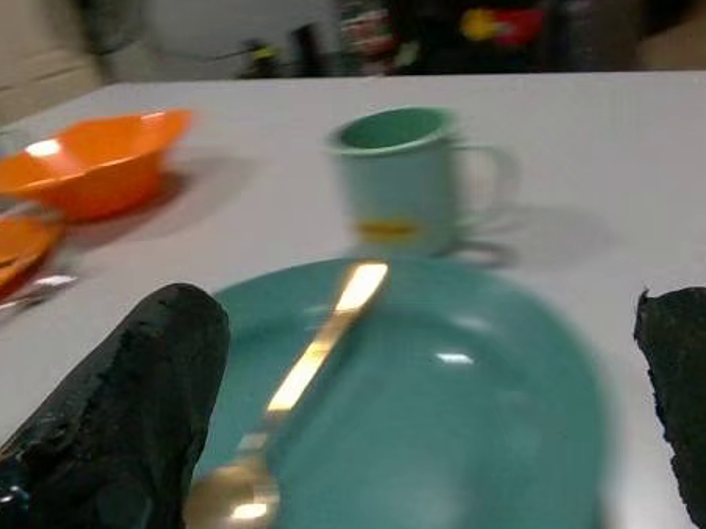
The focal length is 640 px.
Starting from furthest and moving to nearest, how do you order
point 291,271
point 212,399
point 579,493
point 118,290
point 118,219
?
point 118,219 > point 118,290 > point 291,271 > point 579,493 > point 212,399

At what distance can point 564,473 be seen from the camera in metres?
0.190

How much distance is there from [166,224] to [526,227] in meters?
0.282

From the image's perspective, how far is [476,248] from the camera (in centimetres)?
37.0

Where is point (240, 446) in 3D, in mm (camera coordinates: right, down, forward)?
(-46, 74, 263)

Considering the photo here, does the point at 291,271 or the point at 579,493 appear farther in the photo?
the point at 291,271

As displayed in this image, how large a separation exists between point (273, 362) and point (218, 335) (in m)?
0.209

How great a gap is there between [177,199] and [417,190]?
0.272 metres

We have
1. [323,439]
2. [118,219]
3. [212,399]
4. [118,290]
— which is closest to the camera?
[212,399]

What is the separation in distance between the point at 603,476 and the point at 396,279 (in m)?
0.147

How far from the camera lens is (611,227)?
0.358 metres

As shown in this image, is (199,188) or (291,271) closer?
(291,271)

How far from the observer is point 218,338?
96 millimetres

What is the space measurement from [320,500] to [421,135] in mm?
235

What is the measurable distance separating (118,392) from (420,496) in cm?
17.3

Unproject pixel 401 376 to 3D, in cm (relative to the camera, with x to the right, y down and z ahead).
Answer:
(2.1, 4.9, 27.5)

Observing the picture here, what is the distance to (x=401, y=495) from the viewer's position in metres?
0.225

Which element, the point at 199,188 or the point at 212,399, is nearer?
the point at 212,399

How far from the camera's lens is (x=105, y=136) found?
0.622 m

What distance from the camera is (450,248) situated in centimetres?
37.7

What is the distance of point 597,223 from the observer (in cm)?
36.4

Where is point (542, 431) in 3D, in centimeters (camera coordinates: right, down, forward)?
(6.5, 5.7, 21.3)

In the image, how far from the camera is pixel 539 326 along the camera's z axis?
0.252 meters
